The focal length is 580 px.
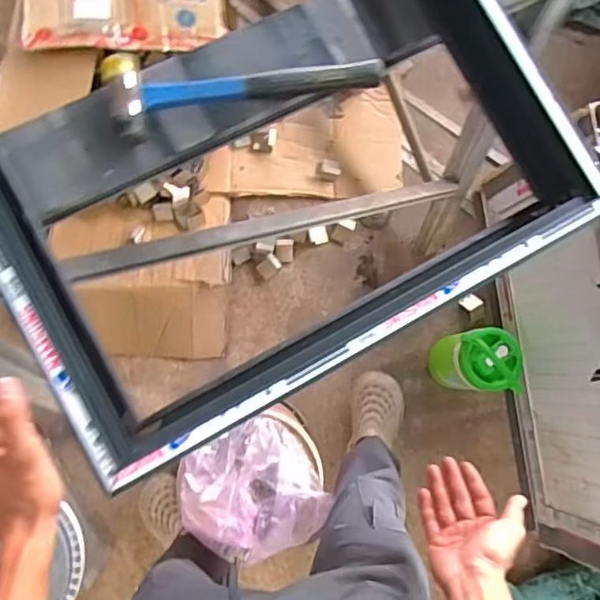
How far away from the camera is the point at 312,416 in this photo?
1350mm

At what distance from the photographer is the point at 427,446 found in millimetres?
1432

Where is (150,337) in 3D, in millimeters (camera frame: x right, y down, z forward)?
(-355, 89, 1366)

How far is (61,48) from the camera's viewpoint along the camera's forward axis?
113.8 centimetres

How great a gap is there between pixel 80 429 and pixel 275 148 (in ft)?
3.476

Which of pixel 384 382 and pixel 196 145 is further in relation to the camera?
pixel 384 382

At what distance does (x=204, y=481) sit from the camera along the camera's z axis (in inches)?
38.71

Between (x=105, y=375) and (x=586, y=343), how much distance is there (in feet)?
3.115

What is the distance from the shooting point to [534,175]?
647mm

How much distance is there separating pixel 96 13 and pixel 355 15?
74.7cm

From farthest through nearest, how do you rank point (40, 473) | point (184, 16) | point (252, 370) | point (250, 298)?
point (250, 298)
point (184, 16)
point (252, 370)
point (40, 473)

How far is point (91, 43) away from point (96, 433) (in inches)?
36.39

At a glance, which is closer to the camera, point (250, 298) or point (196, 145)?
point (196, 145)

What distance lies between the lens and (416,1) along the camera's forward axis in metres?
0.660

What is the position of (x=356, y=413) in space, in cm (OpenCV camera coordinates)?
(13.3, 26.6, 135.0)

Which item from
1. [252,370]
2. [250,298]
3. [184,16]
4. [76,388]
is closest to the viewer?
[76,388]

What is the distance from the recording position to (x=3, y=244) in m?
0.537

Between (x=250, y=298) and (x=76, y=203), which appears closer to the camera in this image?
(x=76, y=203)

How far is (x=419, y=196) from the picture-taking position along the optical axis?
42.94 inches

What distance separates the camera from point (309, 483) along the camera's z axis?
101.6 centimetres

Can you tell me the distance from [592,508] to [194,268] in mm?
975

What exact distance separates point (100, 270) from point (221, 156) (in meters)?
0.753

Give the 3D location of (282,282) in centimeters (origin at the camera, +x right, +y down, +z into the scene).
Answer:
(-4.4, -4.4, 142.0)
